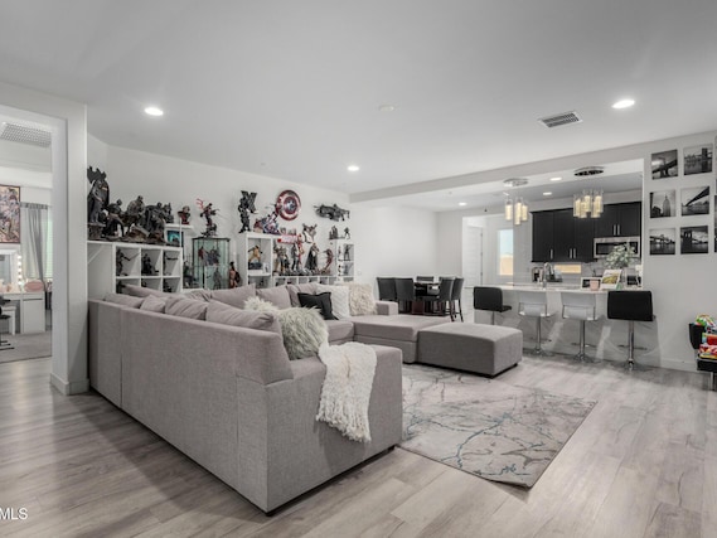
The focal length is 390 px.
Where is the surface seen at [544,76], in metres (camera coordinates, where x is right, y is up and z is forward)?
(1.43, 1.48, 3.09)

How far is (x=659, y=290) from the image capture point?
4.79 metres

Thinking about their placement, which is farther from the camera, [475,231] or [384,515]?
[475,231]

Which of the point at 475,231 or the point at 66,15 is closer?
the point at 66,15

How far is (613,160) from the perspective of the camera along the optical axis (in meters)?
5.01

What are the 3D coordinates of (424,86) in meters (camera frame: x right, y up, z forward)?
(0.53, 1.48, 3.21)

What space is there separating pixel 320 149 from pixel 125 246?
2.56 metres

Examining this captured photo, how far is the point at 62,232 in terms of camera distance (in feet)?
11.3

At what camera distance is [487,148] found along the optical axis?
495cm

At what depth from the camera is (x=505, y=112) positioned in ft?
12.5

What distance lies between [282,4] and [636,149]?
183 inches

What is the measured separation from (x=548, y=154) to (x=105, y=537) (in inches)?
225

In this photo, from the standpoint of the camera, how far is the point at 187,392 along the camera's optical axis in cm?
224

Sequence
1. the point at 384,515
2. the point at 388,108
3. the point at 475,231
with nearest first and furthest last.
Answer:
the point at 384,515, the point at 388,108, the point at 475,231

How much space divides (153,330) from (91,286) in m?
2.22

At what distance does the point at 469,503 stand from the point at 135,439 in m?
2.15

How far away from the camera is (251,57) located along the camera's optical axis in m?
2.72

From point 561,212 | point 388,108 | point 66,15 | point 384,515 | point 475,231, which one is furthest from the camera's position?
point 475,231

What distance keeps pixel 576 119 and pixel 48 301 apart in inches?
360

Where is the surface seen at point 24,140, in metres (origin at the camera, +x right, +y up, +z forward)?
(-3.84, 1.48, 4.34)

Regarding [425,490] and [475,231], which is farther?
[475,231]

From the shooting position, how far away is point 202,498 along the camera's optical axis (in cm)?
193

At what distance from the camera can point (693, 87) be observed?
10.9 feet
